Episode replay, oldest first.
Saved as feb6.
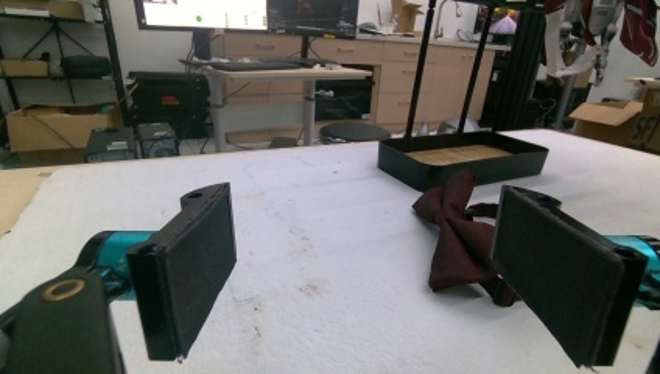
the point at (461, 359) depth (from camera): 16.0 cm.
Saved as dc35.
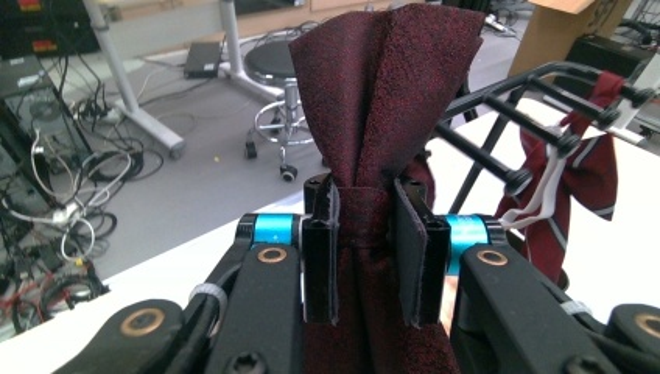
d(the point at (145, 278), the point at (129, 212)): 105.2 cm.
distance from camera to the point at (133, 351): 5.0 cm.
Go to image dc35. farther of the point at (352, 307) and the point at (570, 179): The point at (570, 179).
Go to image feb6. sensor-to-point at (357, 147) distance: 47.4 cm.
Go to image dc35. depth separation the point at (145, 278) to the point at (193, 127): 128.8 cm.
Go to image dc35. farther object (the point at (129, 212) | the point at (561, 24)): The point at (561, 24).
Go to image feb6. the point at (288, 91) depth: 255.1 cm.
